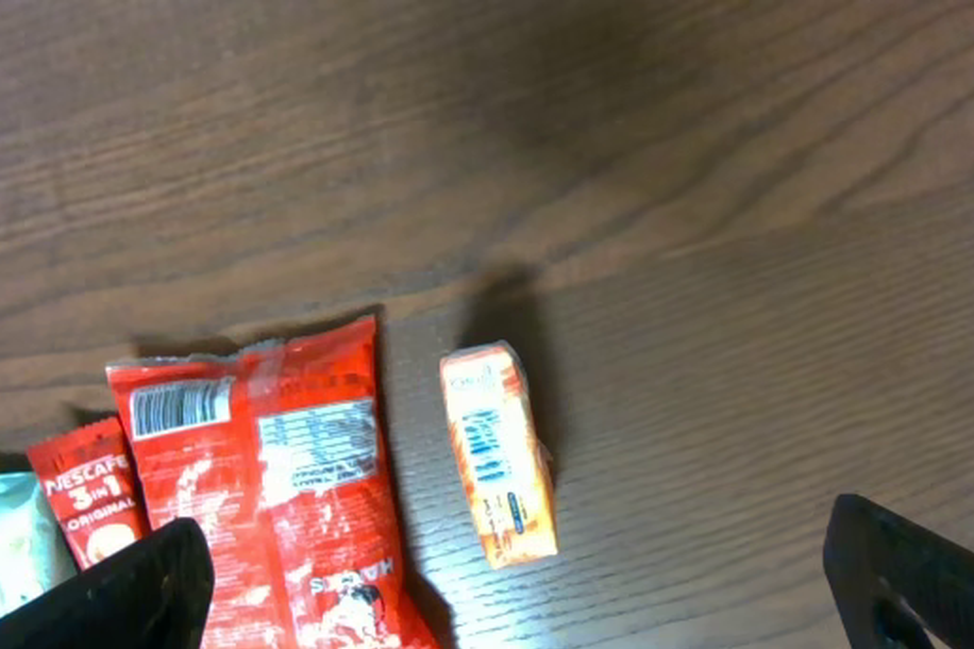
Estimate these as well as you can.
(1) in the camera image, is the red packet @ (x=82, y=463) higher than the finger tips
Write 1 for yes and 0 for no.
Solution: 1
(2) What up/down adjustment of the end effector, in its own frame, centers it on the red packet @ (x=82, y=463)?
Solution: Down: 8.0 cm
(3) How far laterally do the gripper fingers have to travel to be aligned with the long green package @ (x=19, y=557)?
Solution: Left: 19.3 cm
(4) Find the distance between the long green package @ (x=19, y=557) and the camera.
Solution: 24.1 cm
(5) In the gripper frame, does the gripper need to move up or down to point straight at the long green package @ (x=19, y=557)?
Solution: Down
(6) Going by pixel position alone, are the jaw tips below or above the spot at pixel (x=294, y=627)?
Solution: Above
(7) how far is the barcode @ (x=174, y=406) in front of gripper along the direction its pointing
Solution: 13.2 cm
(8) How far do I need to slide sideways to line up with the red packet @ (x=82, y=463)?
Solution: Left: 17.3 cm
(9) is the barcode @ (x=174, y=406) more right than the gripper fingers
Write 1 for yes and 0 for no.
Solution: 0
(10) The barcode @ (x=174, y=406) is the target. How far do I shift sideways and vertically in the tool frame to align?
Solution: Left: 12.8 cm, then down: 5.2 cm
